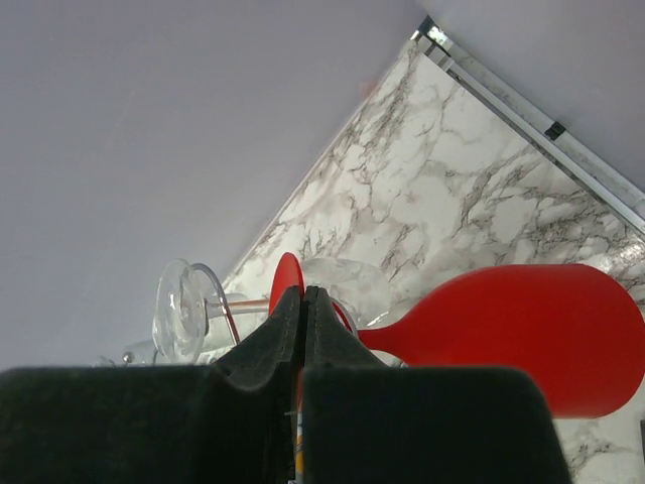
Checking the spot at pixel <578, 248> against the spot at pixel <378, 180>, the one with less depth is the spot at pixel <578, 248>.
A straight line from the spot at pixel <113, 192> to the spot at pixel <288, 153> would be 25.2 centimetres long.
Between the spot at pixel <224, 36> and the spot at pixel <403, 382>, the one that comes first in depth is the spot at pixel <403, 382>.
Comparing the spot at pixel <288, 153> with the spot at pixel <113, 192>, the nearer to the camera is the spot at pixel <113, 192>.
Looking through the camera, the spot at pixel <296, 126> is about 57.9 centimetres away.
